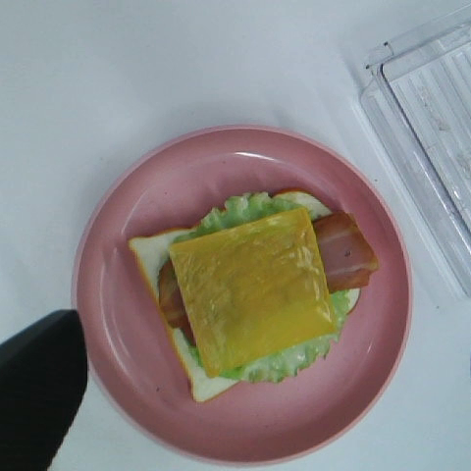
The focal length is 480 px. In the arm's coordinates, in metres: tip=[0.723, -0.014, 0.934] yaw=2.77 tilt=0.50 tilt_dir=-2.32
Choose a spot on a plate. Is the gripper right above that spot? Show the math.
Plate: at (260, 422)
Going straight down, the gripper lands at: (215, 294)
Offset right in the image ≈ 0.033 m
Offset up in the image ≈ -0.082 m
Image right, in the arm's axes = (cos(yaw), sin(yaw)) = (cos(2.77), sin(2.77)) = (-0.932, 0.363)
Image up, in the arm's axes = (-sin(yaw), cos(yaw)) = (-0.363, -0.932)
Move = offset right · image right + offset up · image up = 0.033 · (-0.932, 0.363) + (-0.082) · (-0.363, -0.932) = (-0.001, 0.088) m
Goal = tip + move = (0.723, -0.014) + (-0.001, 0.088) = (0.722, 0.074) m
Distance to move = √((-0.001)² + 0.088²) = 0.088 m
Lined up (within 0.02 m)? 0.088 ≥ 0.02, so no
